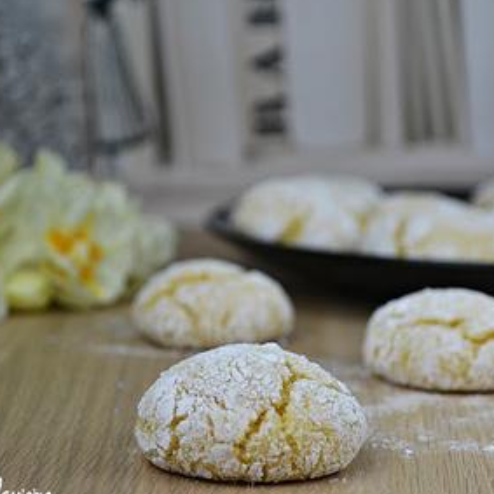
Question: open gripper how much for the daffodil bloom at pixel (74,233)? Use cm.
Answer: 4.9 centimetres

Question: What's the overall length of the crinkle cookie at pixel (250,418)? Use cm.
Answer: 4.8 centimetres

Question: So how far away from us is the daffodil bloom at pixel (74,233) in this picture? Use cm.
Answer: 54.4 centimetres

